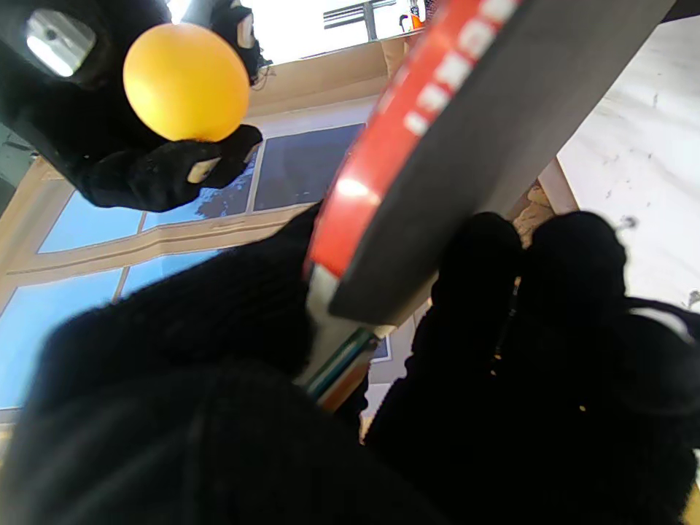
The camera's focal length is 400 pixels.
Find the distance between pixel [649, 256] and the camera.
325 millimeters.
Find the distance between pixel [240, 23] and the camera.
172 millimeters.
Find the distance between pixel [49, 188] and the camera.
919 millimeters.
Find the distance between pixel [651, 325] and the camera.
74 millimeters.
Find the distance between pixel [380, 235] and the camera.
74 millimeters.
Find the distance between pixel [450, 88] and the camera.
62 millimeters.
